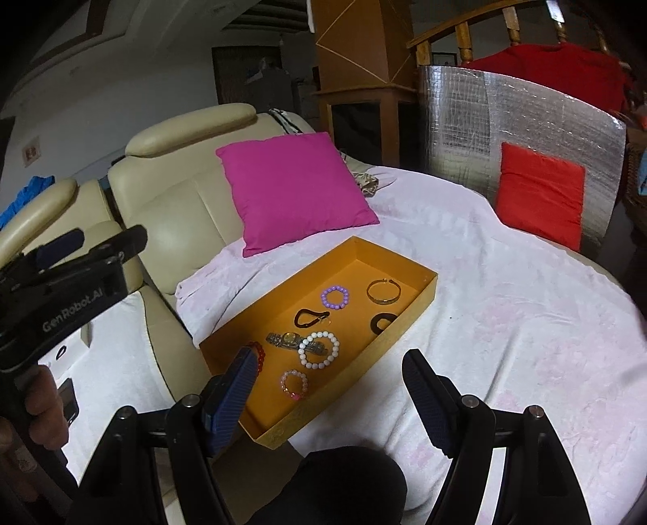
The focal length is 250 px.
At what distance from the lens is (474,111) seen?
2.467ft

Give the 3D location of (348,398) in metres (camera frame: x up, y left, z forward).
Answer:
(-0.159, -0.029, 0.323)

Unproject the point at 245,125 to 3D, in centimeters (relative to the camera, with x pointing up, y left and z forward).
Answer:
(63.1, 32.5, 79.7)

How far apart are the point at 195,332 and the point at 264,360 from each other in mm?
219

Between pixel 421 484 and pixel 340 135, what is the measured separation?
131.8cm

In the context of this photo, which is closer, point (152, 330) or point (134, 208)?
point (152, 330)

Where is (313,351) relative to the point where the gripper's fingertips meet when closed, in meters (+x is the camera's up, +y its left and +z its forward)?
(-0.068, 0.022, 0.253)

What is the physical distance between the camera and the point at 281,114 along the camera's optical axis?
92.5cm

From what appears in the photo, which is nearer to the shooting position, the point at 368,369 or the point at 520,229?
the point at 368,369

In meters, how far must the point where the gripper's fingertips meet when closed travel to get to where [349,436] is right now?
0.23

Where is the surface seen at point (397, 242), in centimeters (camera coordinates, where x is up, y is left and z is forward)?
(10.8, -17.5, 60.3)

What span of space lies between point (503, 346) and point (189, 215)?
2.615 feet

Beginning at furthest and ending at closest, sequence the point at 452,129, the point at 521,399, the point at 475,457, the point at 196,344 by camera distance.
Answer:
the point at 452,129, the point at 196,344, the point at 521,399, the point at 475,457

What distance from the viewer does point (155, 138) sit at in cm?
55.9

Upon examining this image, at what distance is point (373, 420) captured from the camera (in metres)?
0.29

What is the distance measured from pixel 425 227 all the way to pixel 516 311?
0.38m

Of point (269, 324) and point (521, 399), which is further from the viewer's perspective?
point (269, 324)

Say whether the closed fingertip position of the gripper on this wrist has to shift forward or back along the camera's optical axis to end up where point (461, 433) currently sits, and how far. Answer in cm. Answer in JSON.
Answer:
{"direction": "back", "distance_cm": 6.8}

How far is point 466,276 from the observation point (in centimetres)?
47.1

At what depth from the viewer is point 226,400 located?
3.07 inches

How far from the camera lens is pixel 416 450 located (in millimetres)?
250

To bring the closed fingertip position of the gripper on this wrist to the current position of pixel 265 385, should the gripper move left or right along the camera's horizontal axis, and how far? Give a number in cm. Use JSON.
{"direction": "left", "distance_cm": 9.6}

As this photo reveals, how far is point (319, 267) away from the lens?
0.48 meters

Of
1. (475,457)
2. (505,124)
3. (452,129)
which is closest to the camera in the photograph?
(475,457)

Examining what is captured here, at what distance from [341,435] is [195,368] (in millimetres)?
293

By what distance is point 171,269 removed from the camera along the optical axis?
0.60m

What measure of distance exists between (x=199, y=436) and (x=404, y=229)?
0.69 metres
